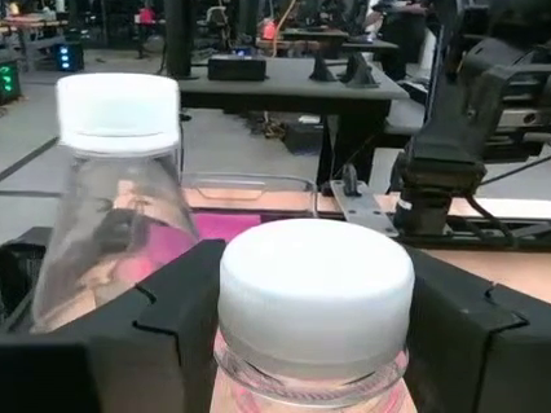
Input: I'm curious how wide the white cap seen at (x=316, y=275) is. Use centimeters. Just the number.
Output: 3.6
Input: Could you estimate how far the white cap seen at (x=316, y=275) is from the camera, in centimeters? Just the number.
Output: 8.1
